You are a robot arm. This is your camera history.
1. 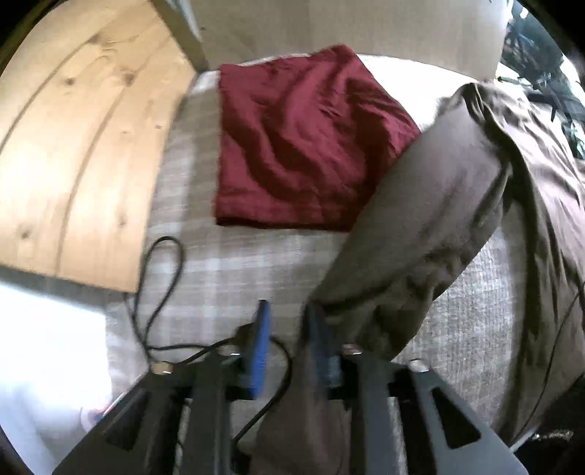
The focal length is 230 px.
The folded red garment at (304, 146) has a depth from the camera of 15.9 centimetres.
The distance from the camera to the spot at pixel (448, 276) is 12.8 centimetres.
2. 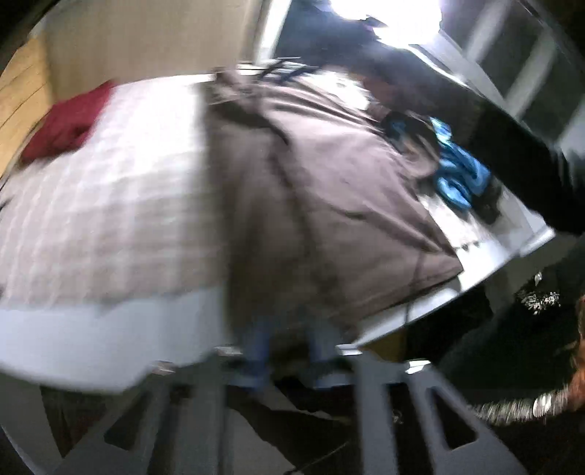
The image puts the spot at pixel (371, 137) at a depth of 39.2 centimetres.
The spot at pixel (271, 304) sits 17.8 centimetres from the camera.
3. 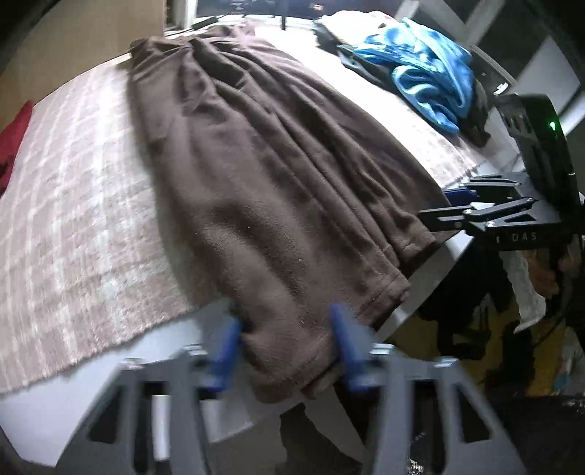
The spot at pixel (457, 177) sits 23.3 centimetres from the camera.
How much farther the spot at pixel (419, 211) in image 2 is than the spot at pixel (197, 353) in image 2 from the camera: 15.8 centimetres.
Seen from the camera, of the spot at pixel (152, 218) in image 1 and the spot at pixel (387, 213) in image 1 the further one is the spot at pixel (152, 218) in image 1.
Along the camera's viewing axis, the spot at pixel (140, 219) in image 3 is 12.6 centimetres out.
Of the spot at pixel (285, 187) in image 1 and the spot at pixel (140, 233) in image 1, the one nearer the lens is the spot at pixel (285, 187) in image 1.
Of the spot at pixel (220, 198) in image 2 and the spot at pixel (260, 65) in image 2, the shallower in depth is the spot at pixel (220, 198) in image 2.
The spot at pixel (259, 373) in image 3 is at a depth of 9.7 centimetres.
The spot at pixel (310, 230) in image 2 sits 22.4 centimetres from the camera.
